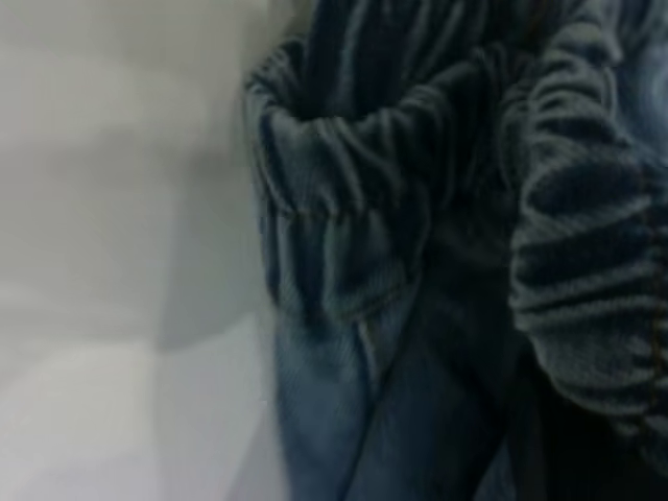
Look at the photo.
| the point at (7, 188) depth estimate | 4.1 inches. |
| line length the point at (7, 188) to the point at (14, 52) | 0.8 inches. |
| range the point at (10, 127) to the point at (1, 370) | 1.7 inches. |
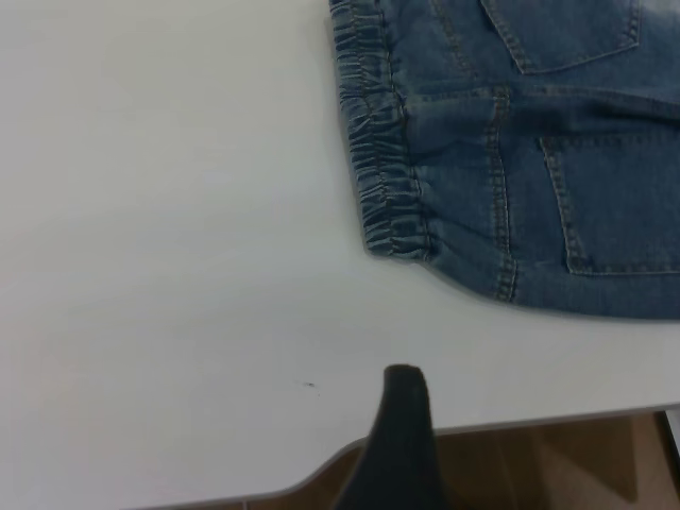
| the point at (30, 250) depth estimate | 17.6 inches. |
| line length the point at (271, 152) to the point at (137, 471) | 9.5 inches. |
| range the point at (265, 278) to the point at (323, 264) | 1.6 inches. |
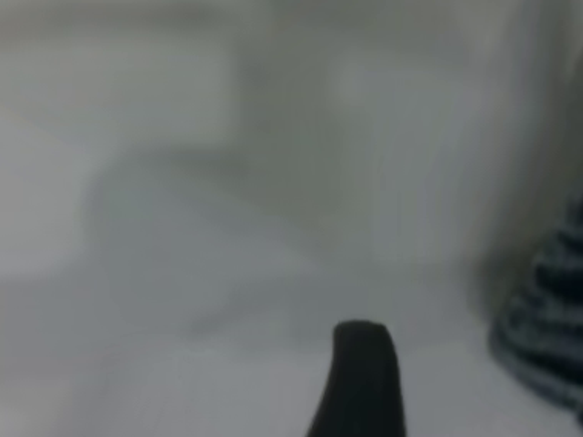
| the point at (365, 431) depth estimate | 3.9 inches. |
| line length the point at (533, 433) to the point at (365, 431) | 2.6 inches. |
| range the point at (213, 431) to the point at (334, 314) | 1.0 inches. |
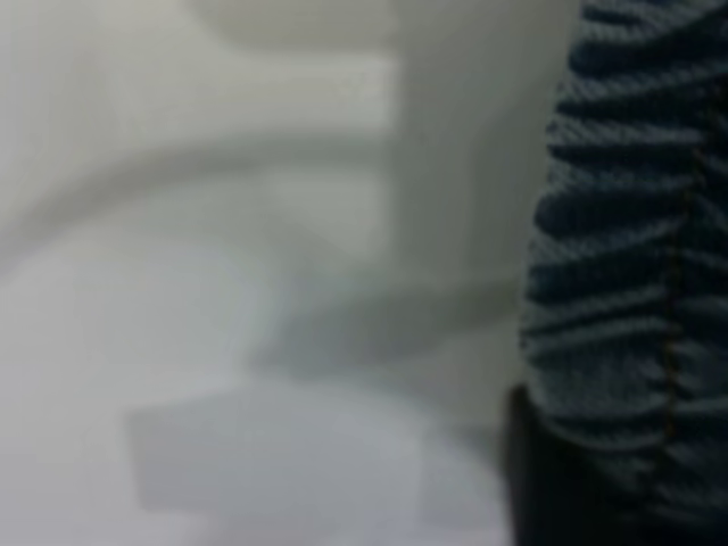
| the point at (710, 410) depth estimate | 4.4 inches. |
| line length the point at (685, 419) to the point at (554, 504) | 1.4 inches. |
| range the point at (710, 410) to the point at (702, 423) | 0.1 inches. |
